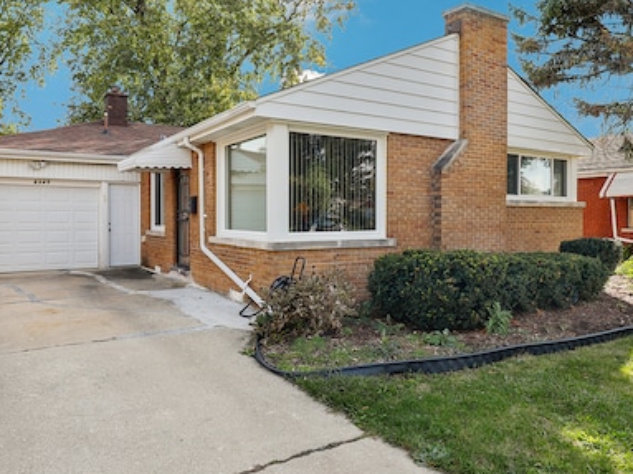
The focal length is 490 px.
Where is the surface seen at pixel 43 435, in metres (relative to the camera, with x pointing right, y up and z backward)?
(-1.99, -1.44, -3.51)

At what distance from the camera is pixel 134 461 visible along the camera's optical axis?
321 centimetres

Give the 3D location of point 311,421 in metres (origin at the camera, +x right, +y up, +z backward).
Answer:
(-0.05, -1.45, -3.92)

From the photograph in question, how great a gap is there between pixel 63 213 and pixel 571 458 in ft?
39.3

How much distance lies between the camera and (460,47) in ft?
28.1

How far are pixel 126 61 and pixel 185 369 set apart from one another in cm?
1875

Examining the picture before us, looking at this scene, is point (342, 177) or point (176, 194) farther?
point (176, 194)

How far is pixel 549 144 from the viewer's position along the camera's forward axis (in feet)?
34.2

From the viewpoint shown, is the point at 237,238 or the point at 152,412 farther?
the point at 237,238

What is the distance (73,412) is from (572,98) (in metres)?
11.8

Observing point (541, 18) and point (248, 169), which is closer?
point (248, 169)

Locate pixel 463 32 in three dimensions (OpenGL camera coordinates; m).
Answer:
(2.54, 3.58, -8.60)

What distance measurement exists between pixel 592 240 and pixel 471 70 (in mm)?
4421

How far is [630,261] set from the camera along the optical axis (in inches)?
459

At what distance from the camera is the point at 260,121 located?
690cm

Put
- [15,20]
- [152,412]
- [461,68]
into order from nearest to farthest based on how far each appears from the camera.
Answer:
[152,412] → [461,68] → [15,20]

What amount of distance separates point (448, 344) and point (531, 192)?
6116 millimetres

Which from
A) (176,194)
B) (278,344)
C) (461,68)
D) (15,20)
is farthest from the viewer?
(15,20)

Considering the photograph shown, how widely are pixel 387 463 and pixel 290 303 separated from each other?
266 cm

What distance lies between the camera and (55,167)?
38.4 ft

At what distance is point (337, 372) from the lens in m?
4.76

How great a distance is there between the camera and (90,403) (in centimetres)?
405

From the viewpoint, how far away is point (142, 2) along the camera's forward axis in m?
21.0
